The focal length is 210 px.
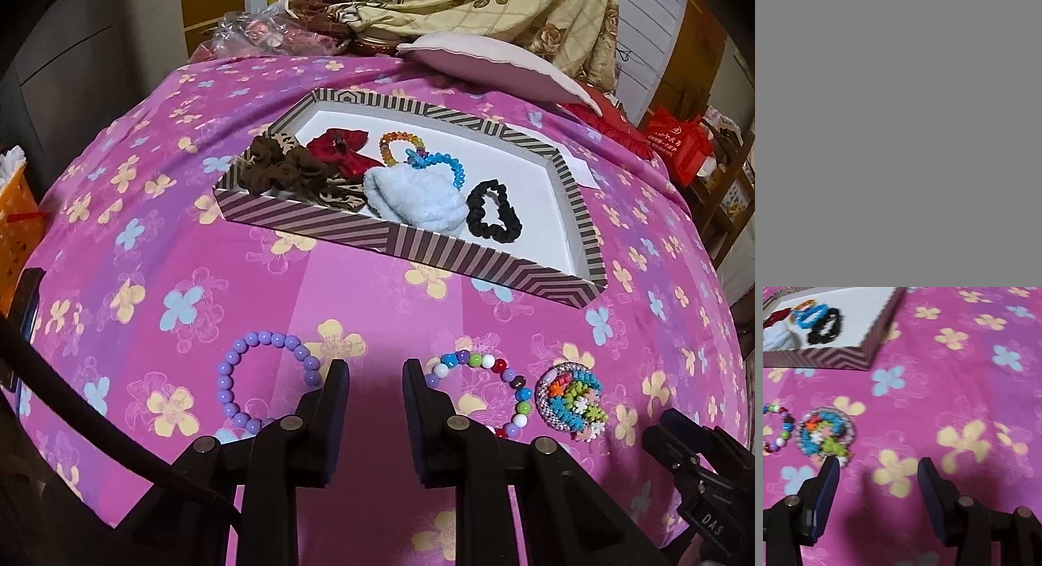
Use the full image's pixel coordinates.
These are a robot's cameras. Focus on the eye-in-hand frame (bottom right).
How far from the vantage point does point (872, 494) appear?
0.156m

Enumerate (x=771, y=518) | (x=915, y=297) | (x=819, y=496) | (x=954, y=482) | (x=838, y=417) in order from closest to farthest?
1. (x=771, y=518)
2. (x=819, y=496)
3. (x=954, y=482)
4. (x=838, y=417)
5. (x=915, y=297)

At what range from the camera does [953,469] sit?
157mm

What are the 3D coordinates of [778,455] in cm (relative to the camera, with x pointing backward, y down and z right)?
(-18.2, 3.3, -12.7)

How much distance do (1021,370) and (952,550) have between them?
0.615ft

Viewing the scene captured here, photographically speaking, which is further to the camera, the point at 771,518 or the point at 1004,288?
the point at 1004,288

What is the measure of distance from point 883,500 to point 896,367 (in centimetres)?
13.6

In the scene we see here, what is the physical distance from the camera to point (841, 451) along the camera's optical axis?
0.164 m

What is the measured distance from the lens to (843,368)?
0.220 m

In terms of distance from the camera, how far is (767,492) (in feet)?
0.539

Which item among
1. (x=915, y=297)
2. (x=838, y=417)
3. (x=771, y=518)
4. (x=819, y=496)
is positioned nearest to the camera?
(x=771, y=518)

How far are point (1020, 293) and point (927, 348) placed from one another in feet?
0.798

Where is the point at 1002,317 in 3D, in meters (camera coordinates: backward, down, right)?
(-0.236, -0.148, 0.148)

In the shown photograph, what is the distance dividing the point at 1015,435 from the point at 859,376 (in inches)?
6.67

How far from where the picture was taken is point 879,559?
131 millimetres

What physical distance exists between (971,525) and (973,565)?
0.75 inches

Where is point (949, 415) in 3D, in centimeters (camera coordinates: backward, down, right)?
(-17.9, -0.9, 4.2)

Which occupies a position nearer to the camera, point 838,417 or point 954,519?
point 954,519

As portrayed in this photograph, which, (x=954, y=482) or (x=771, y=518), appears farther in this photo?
(x=954, y=482)

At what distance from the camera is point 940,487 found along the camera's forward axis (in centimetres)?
9.3

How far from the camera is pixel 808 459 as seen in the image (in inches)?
6.97

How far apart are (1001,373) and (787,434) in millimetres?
233

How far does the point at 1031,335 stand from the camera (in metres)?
0.215
